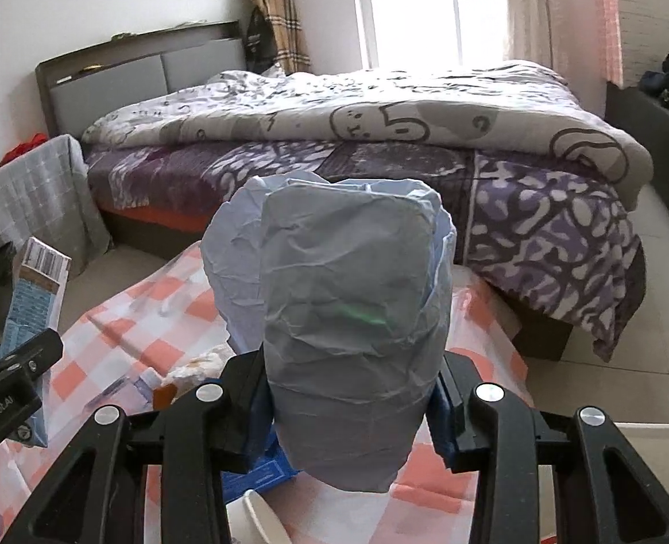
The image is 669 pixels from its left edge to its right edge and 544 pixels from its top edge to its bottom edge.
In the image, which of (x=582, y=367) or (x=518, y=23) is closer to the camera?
(x=582, y=367)

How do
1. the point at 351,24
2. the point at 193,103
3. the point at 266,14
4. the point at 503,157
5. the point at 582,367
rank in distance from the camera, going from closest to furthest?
the point at 503,157
the point at 582,367
the point at 193,103
the point at 266,14
the point at 351,24

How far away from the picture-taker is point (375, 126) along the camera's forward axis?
611mm

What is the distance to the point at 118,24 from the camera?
4.315 feet

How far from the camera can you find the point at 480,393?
0.077 metres

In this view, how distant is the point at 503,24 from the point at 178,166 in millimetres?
2154

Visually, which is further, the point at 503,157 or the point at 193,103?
the point at 193,103

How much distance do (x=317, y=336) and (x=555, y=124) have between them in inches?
22.06

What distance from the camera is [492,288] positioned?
47.5 centimetres

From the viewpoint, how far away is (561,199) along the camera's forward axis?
1.288ft

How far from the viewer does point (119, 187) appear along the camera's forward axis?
37.71 inches

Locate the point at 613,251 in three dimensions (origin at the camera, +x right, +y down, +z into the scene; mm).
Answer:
(375, -19, 370)

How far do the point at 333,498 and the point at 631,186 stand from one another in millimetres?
608

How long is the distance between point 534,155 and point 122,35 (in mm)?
1973

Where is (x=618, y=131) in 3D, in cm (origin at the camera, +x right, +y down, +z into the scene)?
(48.5, -22.8, 42.6)

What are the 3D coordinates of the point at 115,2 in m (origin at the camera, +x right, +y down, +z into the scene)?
(-1.255, -1.434, 1.239)

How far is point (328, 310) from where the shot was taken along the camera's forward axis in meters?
0.078

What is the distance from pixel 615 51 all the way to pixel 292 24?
223.4 cm

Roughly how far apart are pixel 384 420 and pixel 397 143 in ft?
1.940

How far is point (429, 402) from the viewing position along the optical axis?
88 mm

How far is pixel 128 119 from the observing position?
128.8 centimetres

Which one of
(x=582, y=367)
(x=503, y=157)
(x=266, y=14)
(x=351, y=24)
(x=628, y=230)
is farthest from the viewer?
(x=351, y=24)
